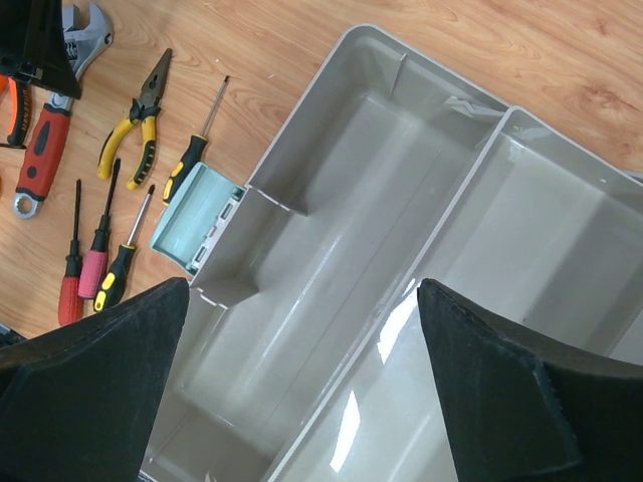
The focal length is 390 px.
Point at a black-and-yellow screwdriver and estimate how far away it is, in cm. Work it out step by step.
Pixel: (193, 155)
Opposite edges: (166, 204), (220, 101)
Span in pixels = √((220 − 166)² + (204 − 101)²) = 116 px
True span ≈ 13.0 cm
Distance = focal length × true span / span in pixels = 390 × 13.0 / 116 = 43.7 cm
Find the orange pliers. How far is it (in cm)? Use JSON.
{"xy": [21, 92], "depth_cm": 44.4}
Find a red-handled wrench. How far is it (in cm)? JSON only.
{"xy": [87, 42], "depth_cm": 43.2}
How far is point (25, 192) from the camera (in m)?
0.448
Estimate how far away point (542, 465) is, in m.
0.073
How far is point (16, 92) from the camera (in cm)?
44.0
